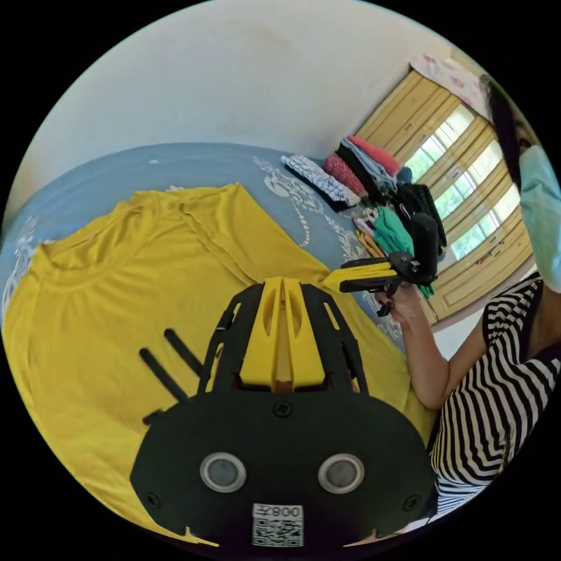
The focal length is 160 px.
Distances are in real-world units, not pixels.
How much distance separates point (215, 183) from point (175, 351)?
0.440 metres

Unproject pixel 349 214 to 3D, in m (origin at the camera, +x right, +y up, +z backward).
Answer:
(0.336, 0.362, -0.755)

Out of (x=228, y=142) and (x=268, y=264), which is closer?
(x=268, y=264)

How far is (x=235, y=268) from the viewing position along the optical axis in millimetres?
300

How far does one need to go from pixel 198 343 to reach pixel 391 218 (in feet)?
2.828

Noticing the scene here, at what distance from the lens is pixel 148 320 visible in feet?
0.631

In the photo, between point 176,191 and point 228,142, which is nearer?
point 176,191

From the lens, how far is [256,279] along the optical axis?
1.016 ft

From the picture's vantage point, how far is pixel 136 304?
0.191m

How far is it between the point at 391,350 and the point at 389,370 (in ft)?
0.206

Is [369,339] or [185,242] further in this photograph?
[369,339]

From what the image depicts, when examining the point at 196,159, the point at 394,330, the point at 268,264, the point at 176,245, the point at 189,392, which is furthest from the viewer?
the point at 394,330

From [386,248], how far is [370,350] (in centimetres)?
45.6

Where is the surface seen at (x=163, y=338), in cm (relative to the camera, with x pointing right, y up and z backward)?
(-17.5, -7.7, -19.4)

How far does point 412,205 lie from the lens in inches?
31.92

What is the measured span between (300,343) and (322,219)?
1.938ft

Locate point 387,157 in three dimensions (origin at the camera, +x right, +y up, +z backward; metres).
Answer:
(0.720, 0.888, -0.785)

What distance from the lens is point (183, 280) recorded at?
0.247 m

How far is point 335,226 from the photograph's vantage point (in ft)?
1.978

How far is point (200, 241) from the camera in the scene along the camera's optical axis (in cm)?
29.0

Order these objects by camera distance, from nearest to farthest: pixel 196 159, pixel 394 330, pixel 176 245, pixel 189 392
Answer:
pixel 189 392 → pixel 176 245 → pixel 196 159 → pixel 394 330

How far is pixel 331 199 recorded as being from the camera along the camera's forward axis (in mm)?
666

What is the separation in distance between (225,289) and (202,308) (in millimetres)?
54
